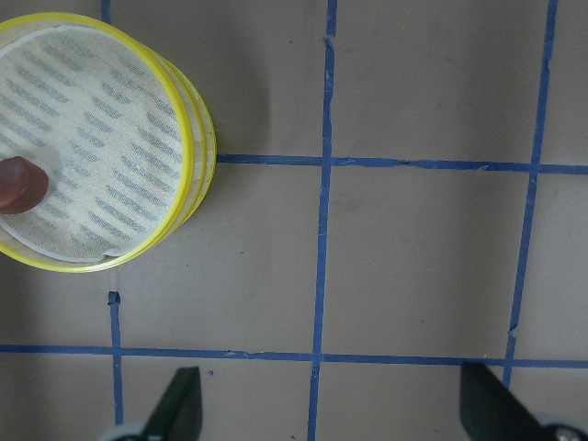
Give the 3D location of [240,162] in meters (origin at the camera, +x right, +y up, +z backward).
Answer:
(-0.063, 0.066, -0.483)

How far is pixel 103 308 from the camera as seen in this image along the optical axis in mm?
513

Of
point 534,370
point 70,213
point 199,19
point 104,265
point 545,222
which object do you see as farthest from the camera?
point 534,370

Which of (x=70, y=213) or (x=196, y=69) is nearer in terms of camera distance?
(x=70, y=213)

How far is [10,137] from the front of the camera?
1.290 ft

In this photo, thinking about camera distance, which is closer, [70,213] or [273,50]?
[70,213]

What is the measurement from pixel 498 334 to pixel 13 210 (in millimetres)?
536

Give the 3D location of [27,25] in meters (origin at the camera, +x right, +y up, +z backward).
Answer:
(-0.222, 0.161, -0.350)

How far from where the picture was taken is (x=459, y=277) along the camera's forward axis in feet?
1.66

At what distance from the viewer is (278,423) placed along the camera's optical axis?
53.8cm

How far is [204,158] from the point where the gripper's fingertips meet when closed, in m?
0.29

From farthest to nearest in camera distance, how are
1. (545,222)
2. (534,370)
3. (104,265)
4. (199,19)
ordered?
(534,370) → (545,222) → (199,19) → (104,265)

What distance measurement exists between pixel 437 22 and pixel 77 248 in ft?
1.43

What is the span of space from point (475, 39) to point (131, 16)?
371 mm

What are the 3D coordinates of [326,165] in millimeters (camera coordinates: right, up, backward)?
(35, 62, -483)

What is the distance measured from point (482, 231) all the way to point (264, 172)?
10.27 inches

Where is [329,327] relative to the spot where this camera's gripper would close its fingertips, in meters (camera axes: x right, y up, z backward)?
(0.029, -0.072, -0.356)

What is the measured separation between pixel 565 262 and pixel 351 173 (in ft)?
0.90

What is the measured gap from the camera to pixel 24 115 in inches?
15.37

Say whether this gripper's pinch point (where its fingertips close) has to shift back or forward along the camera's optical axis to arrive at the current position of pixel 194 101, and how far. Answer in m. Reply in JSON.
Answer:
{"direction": "forward", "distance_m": 0.252}

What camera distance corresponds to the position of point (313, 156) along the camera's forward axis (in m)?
0.48

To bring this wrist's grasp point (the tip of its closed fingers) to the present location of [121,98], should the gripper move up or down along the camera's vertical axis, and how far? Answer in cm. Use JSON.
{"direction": "up", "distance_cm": 16.8}

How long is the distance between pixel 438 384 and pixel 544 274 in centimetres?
18.4

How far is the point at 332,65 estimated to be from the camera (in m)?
0.47

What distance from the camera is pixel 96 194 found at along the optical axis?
0.40 m

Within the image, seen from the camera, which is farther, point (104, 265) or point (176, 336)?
point (176, 336)

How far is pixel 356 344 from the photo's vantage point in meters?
0.52
